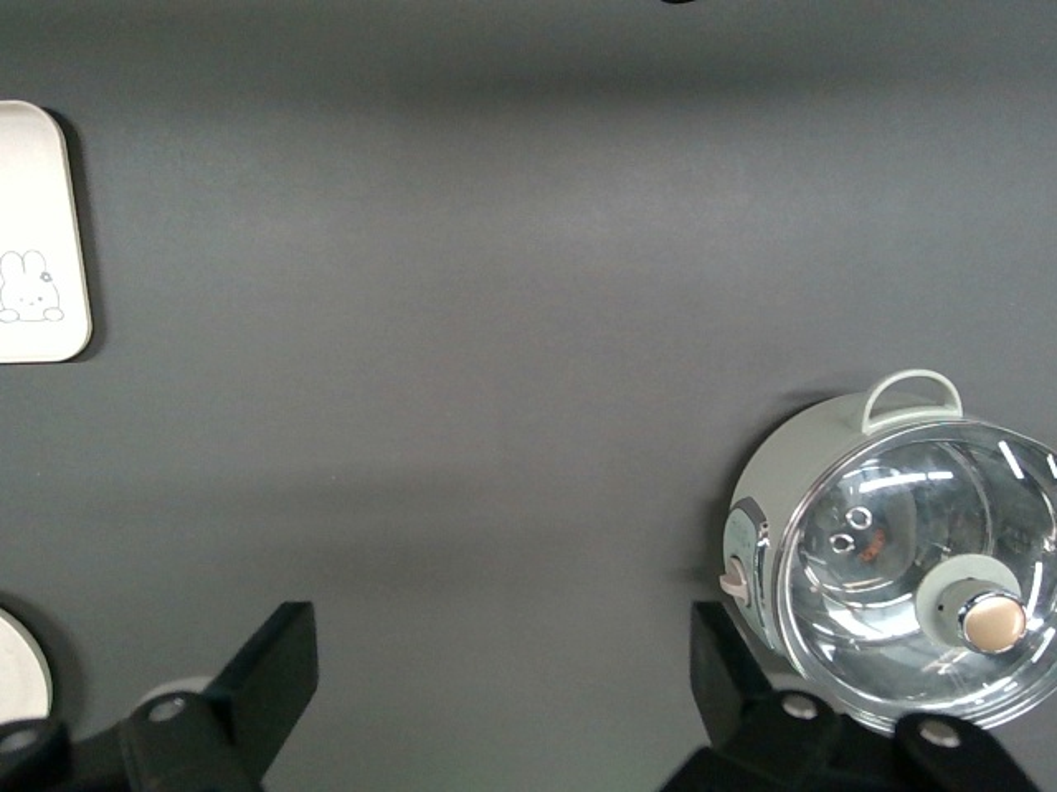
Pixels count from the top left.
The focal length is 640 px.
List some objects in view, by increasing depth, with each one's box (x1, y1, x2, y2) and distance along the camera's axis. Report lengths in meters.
1. white round object: [915, 553, 1021, 647]; 0.430 m
2. white electric cooking pot: [720, 370, 1057, 731]; 0.517 m
3. white rectangular tray: [0, 101, 91, 363]; 0.570 m

